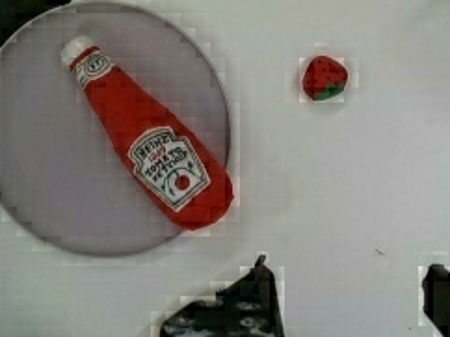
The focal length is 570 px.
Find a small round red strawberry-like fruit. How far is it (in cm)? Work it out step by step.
Position in the image: (324, 77)
Edges: (314, 100), (334, 60)
Size in pixels = sqrt((334 - 314)**2 + (100 - 60)**2) = 45 px
True size ~ 4.3 cm
Depth = focal length * true size / size in pixels = 570 * 4.3 / 45 = 54.5 cm
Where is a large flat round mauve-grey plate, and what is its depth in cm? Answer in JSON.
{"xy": [34, 192], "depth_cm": 53.3}
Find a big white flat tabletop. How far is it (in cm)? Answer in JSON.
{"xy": [397, 183], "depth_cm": 56.4}
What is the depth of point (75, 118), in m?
0.534
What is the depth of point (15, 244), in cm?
54.2
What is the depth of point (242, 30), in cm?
55.0
